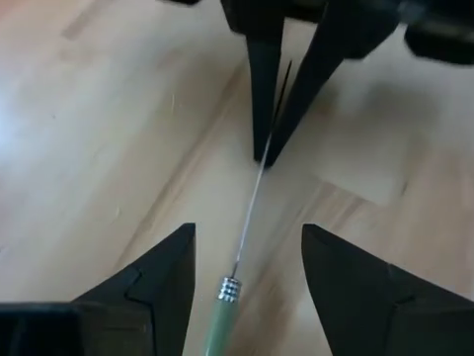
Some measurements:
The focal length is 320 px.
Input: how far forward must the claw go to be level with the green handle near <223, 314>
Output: 0.011 m along the approach axis.
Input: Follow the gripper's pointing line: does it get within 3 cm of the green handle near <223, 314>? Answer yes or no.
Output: no
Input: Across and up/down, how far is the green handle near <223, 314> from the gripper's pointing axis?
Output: Go 0.009 m to the left and 0.044 m down.
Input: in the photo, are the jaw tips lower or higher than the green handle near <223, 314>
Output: In the photo, the jaw tips appear higher than the green handle near <223, 314>.
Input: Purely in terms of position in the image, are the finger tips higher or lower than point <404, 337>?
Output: The finger tips are higher in the image.
